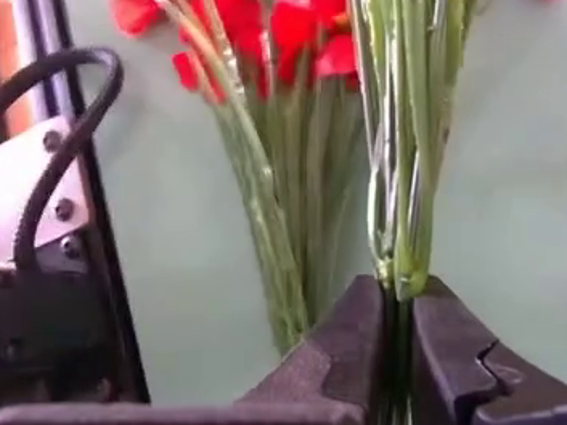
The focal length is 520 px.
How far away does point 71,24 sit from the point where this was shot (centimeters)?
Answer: 24.3 centimeters
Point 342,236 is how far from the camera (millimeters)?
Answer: 189 millimeters
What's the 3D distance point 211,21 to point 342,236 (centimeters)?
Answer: 9.3 centimeters
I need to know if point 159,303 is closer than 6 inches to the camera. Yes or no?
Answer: No
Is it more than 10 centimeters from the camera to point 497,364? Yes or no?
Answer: No
